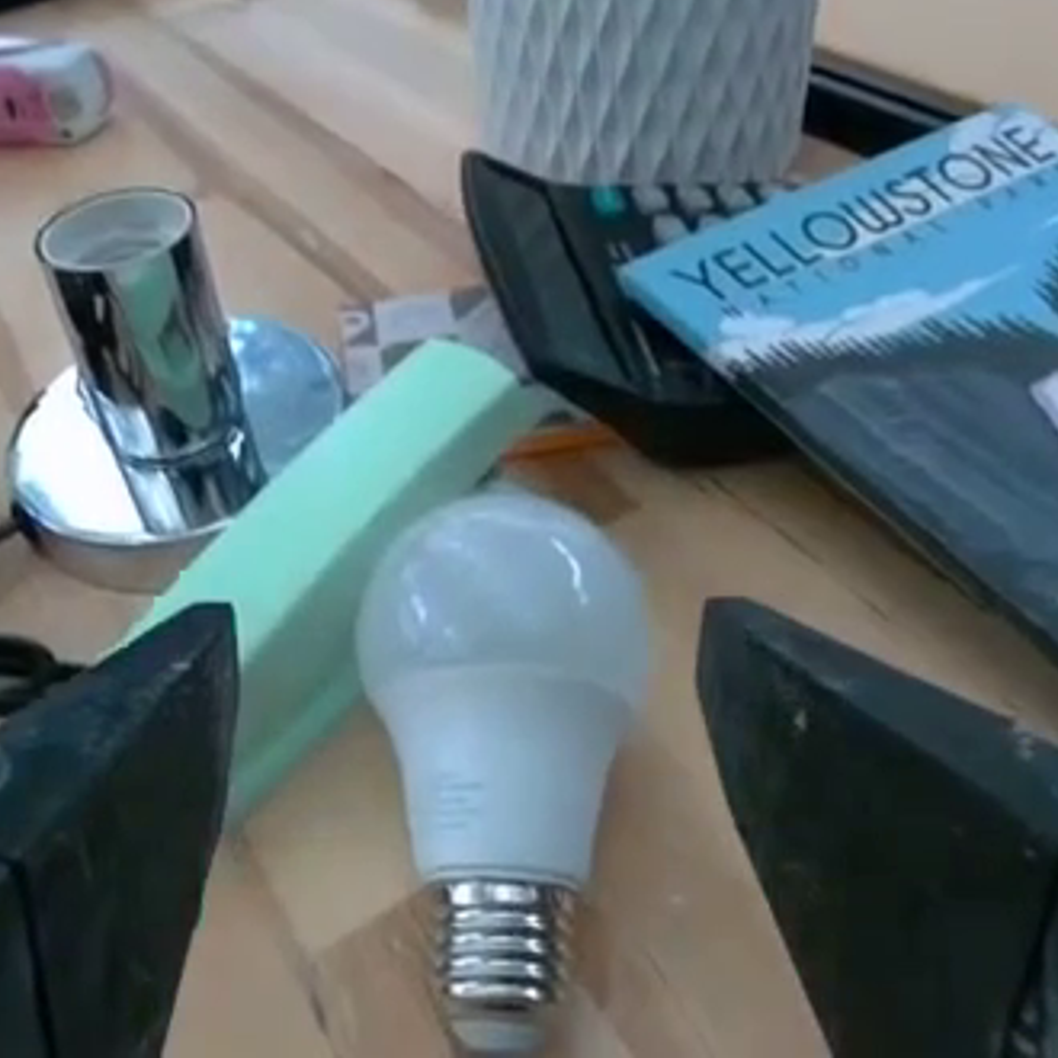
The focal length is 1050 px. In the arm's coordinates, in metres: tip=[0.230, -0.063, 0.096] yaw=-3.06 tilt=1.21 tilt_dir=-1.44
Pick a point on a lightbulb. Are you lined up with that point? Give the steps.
Lightbulb: at (488, 658)
Going straight down, the gripper lands at: (524, 1017)
Gap right in the image ≈ 0.000 m
Gap up in the image ≈ 0.049 m
Image right, in the arm's axes = (cos(yaw), sin(yaw)) = (cos(-3.06), sin(-3.06)) = (-0.997, -0.082)
Image up, in the arm's axes = (-sin(yaw), cos(yaw)) = (0.082, -0.997)
Move = gap right * image right + gap up * image up = 0.000 * (-0.997, -0.082) + 0.049 * (0.082, -0.997) = (0.004, -0.049) m
New position = tip + move = (0.230, -0.063) + (0.004, -0.049) = (0.234, -0.112) m
Distance to move = sqrt(0.004^2 + (-0.049)^2) = 0.049 m
Lined up (within 0.02 m)? 0.049 >= 0.02, so no
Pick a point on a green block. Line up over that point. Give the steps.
Green block: at (319, 559)
Going straight down, the gripper lands at: (524, 1017)
Gap right in the image ≈ -0.032 m
Gap up in the image ≈ 0.078 m
Image right, in the arm's axes = (cos(yaw), sin(yaw)) = (cos(-3.06), sin(-3.06)) = (-0.997, -0.082)
Image up, in the arm's axes = (-sin(yaw), cos(yaw)) = (0.082, -0.997)
Move = gap right * image right + gap up * image up = -0.032 * (-0.997, -0.082) + 0.078 * (0.082, -0.997) = (0.038, -0.075) m
New position = tip + move = (0.230, -0.063) + (0.038, -0.075) = (0.268, -0.138) m
Distance to move = sqrt(0.038^2 + (-0.075)^2) = 0.084 m
Lined up before the move (within 0.02 m)? 0.084 >= 0.02, so no
